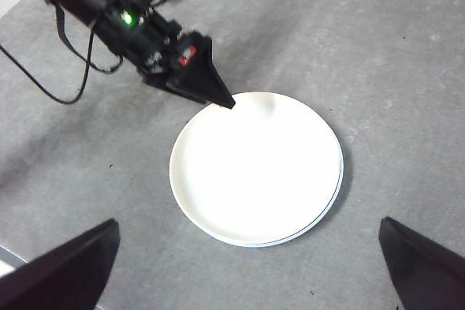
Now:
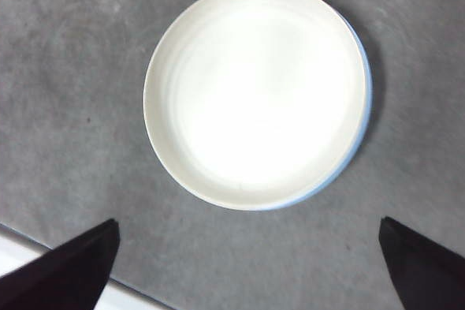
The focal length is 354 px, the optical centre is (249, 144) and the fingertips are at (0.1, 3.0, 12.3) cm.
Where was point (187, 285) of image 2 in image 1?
out of view
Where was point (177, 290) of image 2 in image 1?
out of view
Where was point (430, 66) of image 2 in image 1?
[384, 170]
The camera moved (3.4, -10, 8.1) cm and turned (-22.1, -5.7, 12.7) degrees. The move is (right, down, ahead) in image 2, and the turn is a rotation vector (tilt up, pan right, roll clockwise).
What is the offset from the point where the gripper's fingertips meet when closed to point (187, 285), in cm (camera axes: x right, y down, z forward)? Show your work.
Match in image 1: out of view, so can't triangulate
Depth by eye ≈ 34.5 cm
Right of the camera = (x − centre x) × depth / focal length = (187 − 249) × 34.5 / 354 = -6.0 cm
Down from the camera = (y − centre y) × depth / focal length = (285 − 144) × 34.5 / 354 = 13.7 cm
Offset = (right, down, depth) − fingertips = (-6.0, 13.7, 34.5) − (0.1, 3.0, 12.3) = (-6.1, 10.7, 22.2) cm
Between the fingers? no
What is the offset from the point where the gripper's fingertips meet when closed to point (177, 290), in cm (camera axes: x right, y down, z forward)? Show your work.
Match in image 1: out of view, so can't triangulate
Depth by eye ≈ 34.8 cm
Right of the camera = (x − centre x) × depth / focal length = (177 − 249) × 34.8 / 354 = -7.1 cm
Down from the camera = (y − centre y) × depth / focal length = (290 − 144) × 34.8 / 354 = 14.4 cm
Offset = (right, down, depth) − fingertips = (-7.1, 14.4, 34.8) − (0.1, 3.0, 12.3) = (-7.2, 11.4, 22.5) cm
Between the fingers? no
